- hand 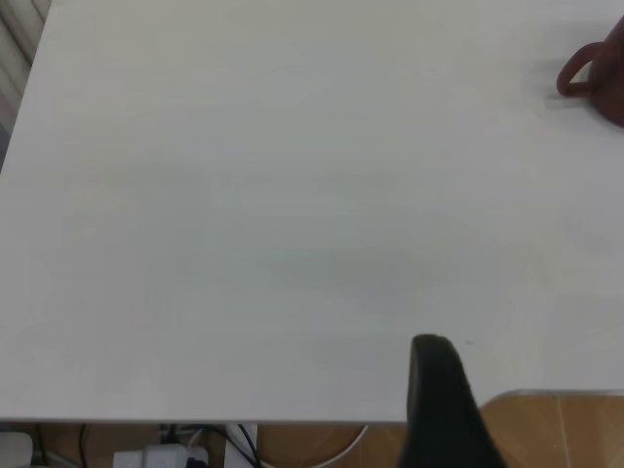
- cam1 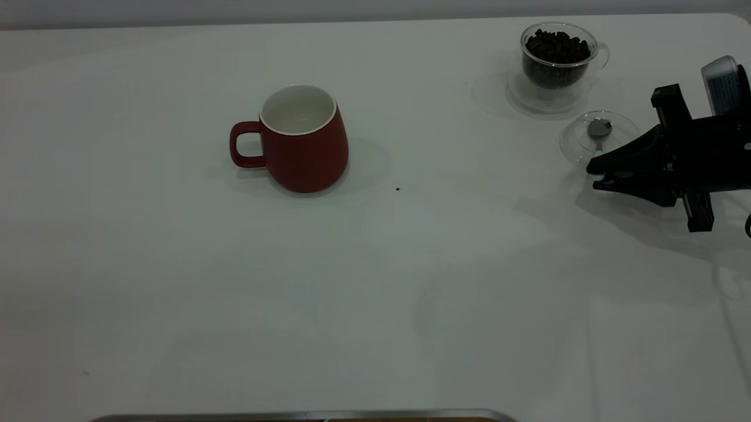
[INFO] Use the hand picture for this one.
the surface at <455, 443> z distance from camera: 8.6 centimetres
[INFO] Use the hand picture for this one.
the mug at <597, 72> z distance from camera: 52.9 centimetres
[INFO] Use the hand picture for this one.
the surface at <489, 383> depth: 45.6 centimetres
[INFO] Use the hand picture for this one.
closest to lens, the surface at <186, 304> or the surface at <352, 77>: the surface at <186, 304>
